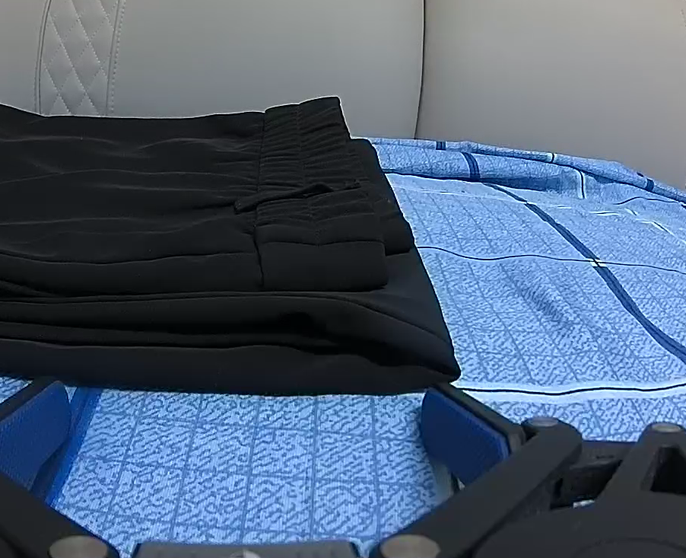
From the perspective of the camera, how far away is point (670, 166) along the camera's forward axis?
0.477 metres

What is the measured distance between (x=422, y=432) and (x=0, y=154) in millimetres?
261

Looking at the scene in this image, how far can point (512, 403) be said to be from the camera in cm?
16.4

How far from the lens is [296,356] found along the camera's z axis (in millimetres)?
164

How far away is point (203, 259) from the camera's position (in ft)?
0.584

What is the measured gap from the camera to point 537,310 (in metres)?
0.214

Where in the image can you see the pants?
(152,210)

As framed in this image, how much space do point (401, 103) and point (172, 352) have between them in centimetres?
39.8

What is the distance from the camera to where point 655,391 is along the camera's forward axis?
0.556 ft

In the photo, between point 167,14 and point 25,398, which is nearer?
point 25,398

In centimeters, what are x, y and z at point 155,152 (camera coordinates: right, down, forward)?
(-9.8, -6.7, 28.5)

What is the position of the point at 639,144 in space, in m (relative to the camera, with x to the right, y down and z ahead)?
(0.285, -0.120, 0.477)

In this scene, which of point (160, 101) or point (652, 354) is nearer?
point (652, 354)

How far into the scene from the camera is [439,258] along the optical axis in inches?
9.73

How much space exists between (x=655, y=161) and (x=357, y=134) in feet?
0.952

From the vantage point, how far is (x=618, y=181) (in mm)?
461

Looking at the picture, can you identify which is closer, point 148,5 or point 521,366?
point 521,366

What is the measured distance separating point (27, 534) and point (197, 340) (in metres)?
0.107
